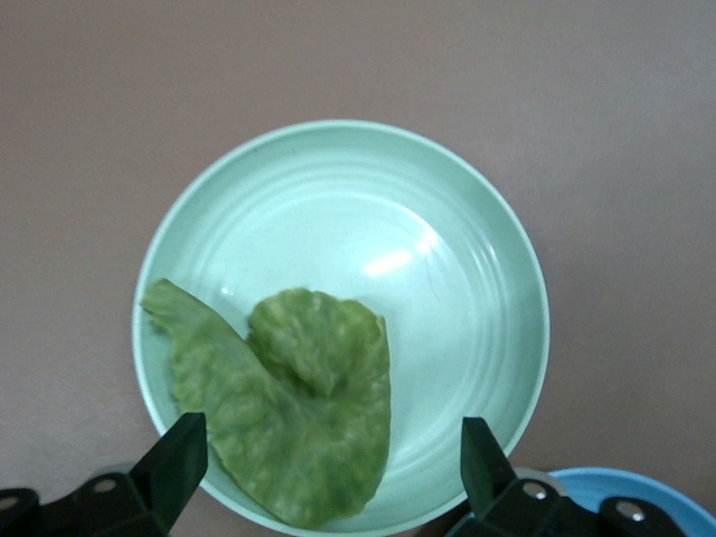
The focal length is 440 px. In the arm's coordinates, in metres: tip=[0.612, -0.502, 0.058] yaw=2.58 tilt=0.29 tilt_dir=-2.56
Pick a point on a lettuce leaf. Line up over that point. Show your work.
Lettuce leaf: pixel (294, 396)
Spot straight below the gripper: (328, 416)
Offset right in the image ≈ -0.017 m
Offset up in the image ≈ 0.010 m
Image right, in the arm's axes = (cos(yaw), sin(yaw)) = (cos(2.58), sin(2.58)) = (-0.846, 0.533)
Image up, in the arm's axes = (-sin(yaw), cos(yaw)) = (-0.533, -0.846)
Move = offset right × image right + offset up × image up = -0.017 × (-0.846, 0.533) + 0.010 × (-0.533, -0.846) = (0.009, -0.018) m
Target = tip + move = (0.612, -0.502) + (0.009, -0.018) = (0.621, -0.520) m
Distance to move = √(0.009² + (-0.018)²) = 0.02012 m
Lined up to begin with (within 0.02 m)? 0.02012 ≥ 0.02, so no
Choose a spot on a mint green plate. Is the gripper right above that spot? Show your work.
Mint green plate: pixel (364, 212)
Spot straight below the gripper: (328, 416)
Offset right in the image ≈ 0.022 m
Offset up in the image ≈ 0.110 m
Image right, in the arm's axes = (cos(yaw), sin(yaw)) = (cos(2.58), sin(2.58)) = (-0.846, 0.533)
Image up, in the arm's axes = (-sin(yaw), cos(yaw)) = (-0.533, -0.846)
Move = offset right × image right + offset up × image up = 0.022 × (-0.846, 0.533) + 0.110 × (-0.533, -0.846) = (-0.077, -0.081) m
Target = tip + move = (0.612, -0.502) + (-0.077, -0.081) = (0.535, -0.583) m
Distance to move = √((-0.077)² + (-0.081)²) = 0.112 m
Lined up (within 0.02 m)? 0.112 ≥ 0.02, so no
